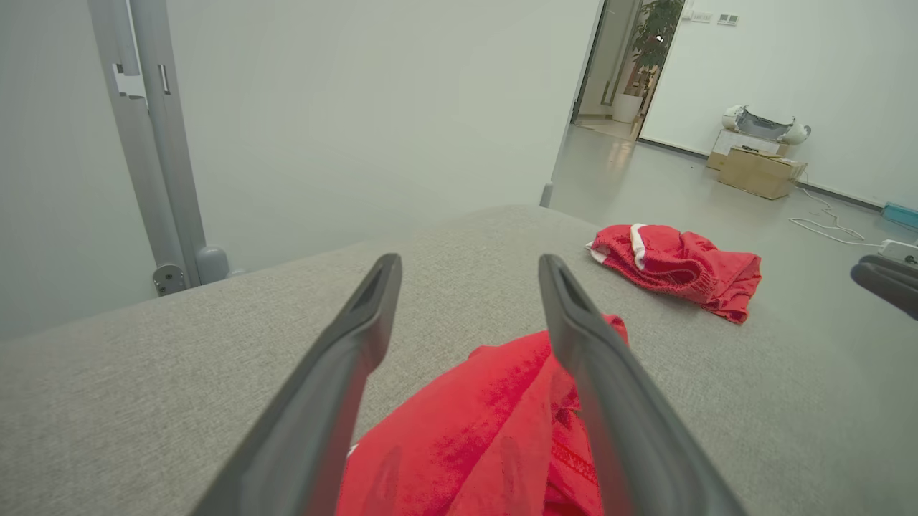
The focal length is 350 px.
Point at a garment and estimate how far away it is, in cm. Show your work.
Position in the image: (670, 260)
Edges: (599, 232), (753, 292)
Size in the image = √((753 − 599)² + (292 − 232)²) = 165 px
Physical size ≈ 18.1 cm
Distance = focal length × physical size / size in the image = 350 × 18.1 / 165 = 38.4 cm
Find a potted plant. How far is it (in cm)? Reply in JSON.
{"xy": [655, 33], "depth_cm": 399.6}
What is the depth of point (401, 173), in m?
0.740
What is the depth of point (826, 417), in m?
0.253
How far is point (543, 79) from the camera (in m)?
0.938
